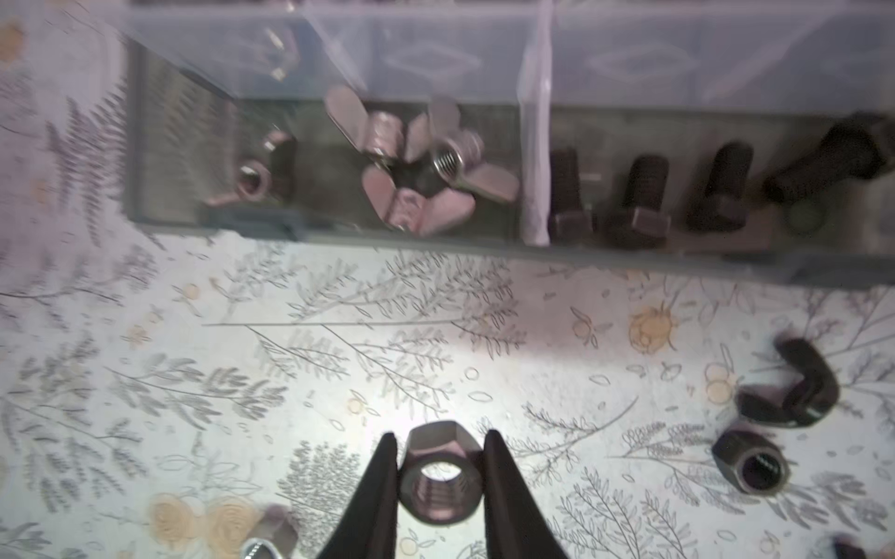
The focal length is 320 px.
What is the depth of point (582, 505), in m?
0.150
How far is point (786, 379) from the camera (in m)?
0.137
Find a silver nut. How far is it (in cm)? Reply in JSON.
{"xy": [271, 540], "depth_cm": 15.9}
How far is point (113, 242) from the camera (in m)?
0.177
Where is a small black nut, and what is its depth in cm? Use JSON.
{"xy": [750, 460], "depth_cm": 13.3}
